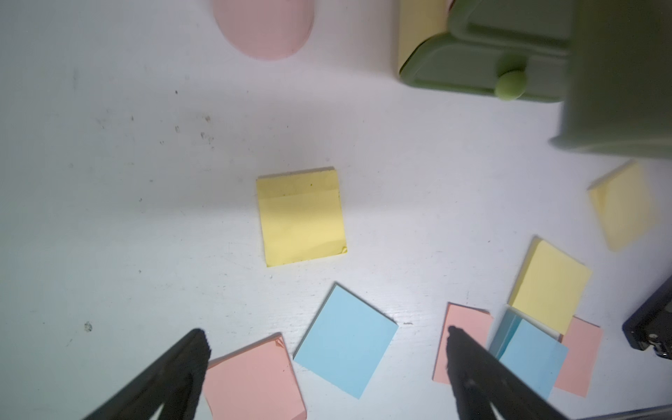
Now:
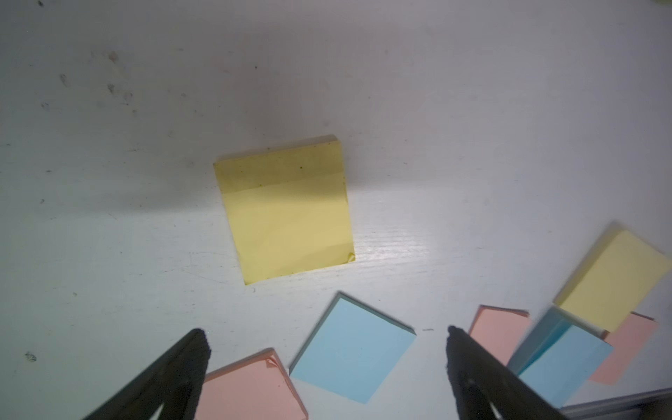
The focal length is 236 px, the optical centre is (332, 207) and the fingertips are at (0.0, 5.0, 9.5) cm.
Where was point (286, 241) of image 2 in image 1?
[298, 236]
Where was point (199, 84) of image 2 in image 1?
[254, 134]
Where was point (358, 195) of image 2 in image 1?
[348, 206]
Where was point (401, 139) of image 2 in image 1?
[376, 170]
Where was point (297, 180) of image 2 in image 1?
[308, 193]
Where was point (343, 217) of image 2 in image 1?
[339, 221]
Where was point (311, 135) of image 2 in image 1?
[318, 166]
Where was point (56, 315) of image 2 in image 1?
[120, 289]
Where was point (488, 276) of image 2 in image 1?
[449, 276]
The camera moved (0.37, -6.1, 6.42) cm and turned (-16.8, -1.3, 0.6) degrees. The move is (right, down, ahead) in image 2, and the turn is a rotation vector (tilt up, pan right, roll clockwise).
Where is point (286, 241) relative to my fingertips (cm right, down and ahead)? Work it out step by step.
In image 1: (298, 236)
Lens distortion: small
Without the rotation = (298, 236) rotated by (16.8, 1.3, -0.6) degrees = (303, 167)
Disparity in y = 167 - 241 = -74 px
Pixels from centre = 167 - 207 = -40 px
Depth = (focal length * move down - pixels from centre * move ahead) / disparity = (236 * (-6.1) - (-40) * 6.42) / (-74) = (-1439.6 - (-256.8)) / (-74) = -1182.8 / (-74) = 16.0 cm
Right of the camera = (x - centre x) * depth / focal length = (286 - 332) * 16.0 / 236 = -3.1 cm
Down from the camera = (y - centre y) * depth / focal length = (241 - 207) * 16.0 / 236 = 2.3 cm
Offset = (right, down, depth) - fingertips = (-3.1, 2.3, 16.0) - (0.0, 5.0, 9.5) = (-3.1, -2.7, 6.5) cm
Would closing now pinch that exact spot? no
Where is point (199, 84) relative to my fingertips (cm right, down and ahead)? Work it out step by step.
In image 1: (254, 134)
Lens distortion: small
Without the rotation = (254, 134) rotated by (16.8, 1.3, -0.6) degrees = (247, 50)
Disparity in x = 247 - 199 = 48 px
Pixels from centre = 247 - 332 = -85 px
Depth = (focal length * move right - pixels from centre * move ahead) / disparity = (236 * 0.37 - (-85) * 6.42) / 48 = (87.32 - (-545.7)) / 48 = 633.02 / 48 = 13.2 cm
Right of the camera: about -7.4 cm
Down from the camera: about -6.4 cm
Offset = (right, down, depth) - fingertips = (-7.4, -6.4, 13.2) - (0.0, 5.0, 9.5) = (-7.4, -11.4, 3.7) cm
Would closing now pinch that exact spot? no
